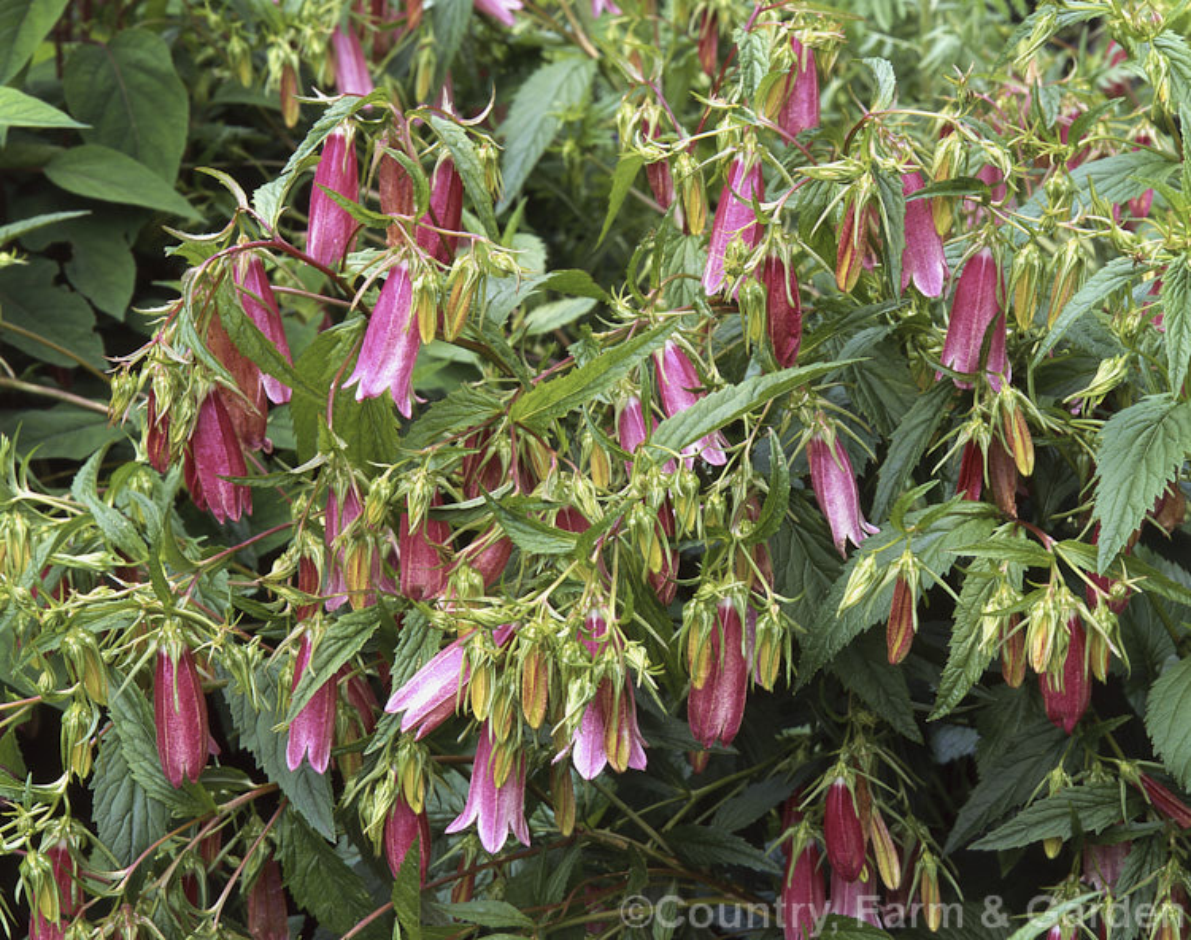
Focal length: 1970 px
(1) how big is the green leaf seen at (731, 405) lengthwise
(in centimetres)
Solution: approx. 7.0 centimetres
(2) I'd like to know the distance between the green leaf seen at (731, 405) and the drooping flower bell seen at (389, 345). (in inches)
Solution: approx. 4.6 inches
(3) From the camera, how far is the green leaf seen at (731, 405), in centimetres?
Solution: approx. 64.6 centimetres
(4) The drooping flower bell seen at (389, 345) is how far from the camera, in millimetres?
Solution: approx. 660 millimetres
